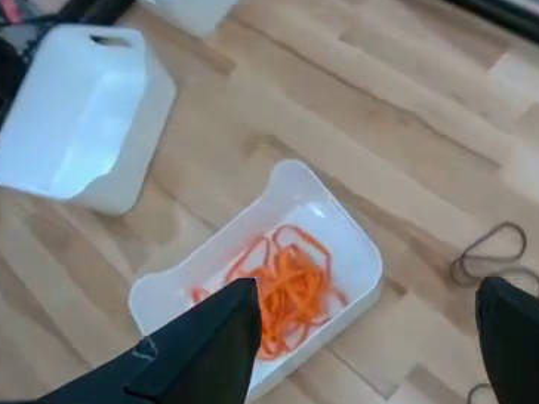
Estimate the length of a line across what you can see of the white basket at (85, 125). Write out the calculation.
Physical span ~ 15.8 cm
Opposite edges: (19, 90), (158, 141)
Apparent span = sqrt((158 - 19)**2 + (141 - 90)**2) = 148 px
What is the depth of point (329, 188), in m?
0.487
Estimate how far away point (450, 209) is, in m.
0.451
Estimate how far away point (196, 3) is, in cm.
54.8
